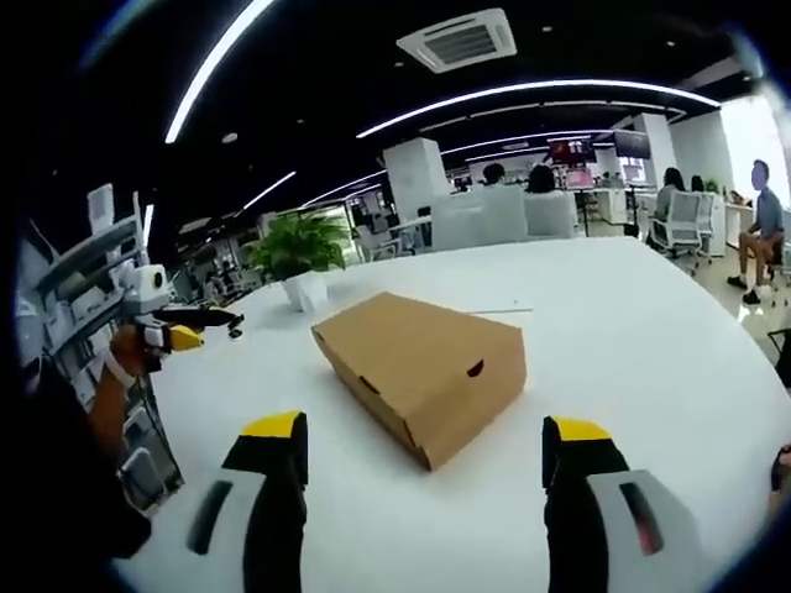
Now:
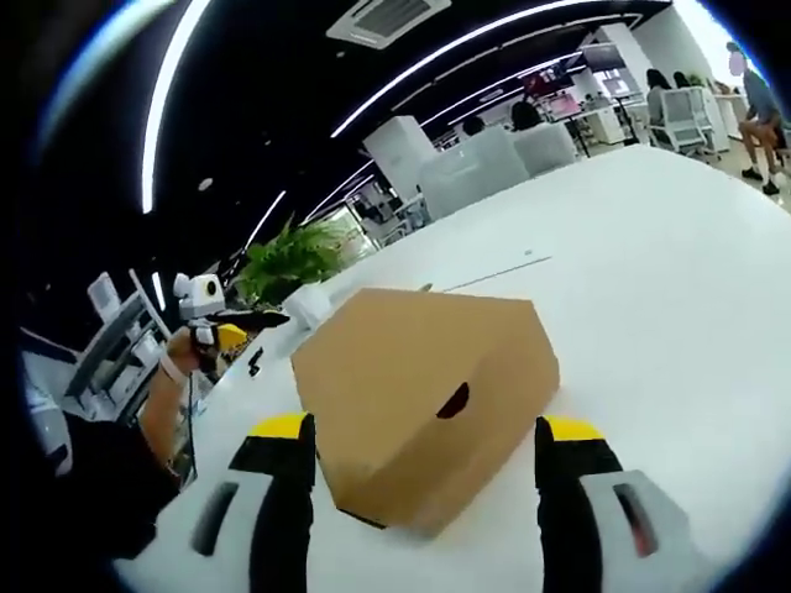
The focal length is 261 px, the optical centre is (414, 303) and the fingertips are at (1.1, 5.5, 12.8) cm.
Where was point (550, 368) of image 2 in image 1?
[522, 375]
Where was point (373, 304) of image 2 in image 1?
[394, 305]
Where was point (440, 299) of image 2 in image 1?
[451, 314]
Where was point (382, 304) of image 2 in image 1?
[402, 306]
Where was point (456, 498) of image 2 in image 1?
[446, 449]
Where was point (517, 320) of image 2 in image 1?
[510, 337]
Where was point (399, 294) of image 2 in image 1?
[417, 303]
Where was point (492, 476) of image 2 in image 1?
[476, 438]
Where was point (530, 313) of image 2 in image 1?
[519, 337]
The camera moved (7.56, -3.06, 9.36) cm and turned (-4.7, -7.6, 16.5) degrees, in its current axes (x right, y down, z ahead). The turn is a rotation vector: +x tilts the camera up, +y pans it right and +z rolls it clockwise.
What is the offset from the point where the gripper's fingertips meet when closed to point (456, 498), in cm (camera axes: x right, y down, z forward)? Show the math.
Match in image 1: (446, 449)
Lens distortion: too large to triangulate
Depth by eye ≈ 13.3 cm
Right of the camera ≈ 2.7 cm
Down from the camera ≈ 12.8 cm
From the fingertips = (right, down, depth) − fingertips = (2.7, 12.8, 13.3) − (1.1, 5.5, 12.8) = (1.6, 7.3, 0.5) cm
Would closing now pinch that exact spot? no
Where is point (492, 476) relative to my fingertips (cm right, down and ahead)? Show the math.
Match in image 1: (476, 438)
Lens distortion: too large to triangulate
Depth by eye ≈ 15.0 cm
Right of the camera ≈ 5.5 cm
Down from the camera ≈ 12.4 cm
From the fingertips = (right, down, depth) − fingertips = (5.5, 12.4, 15.0) − (1.1, 5.5, 12.8) = (4.4, 6.9, 2.2) cm
Would closing now pinch that exact spot? no
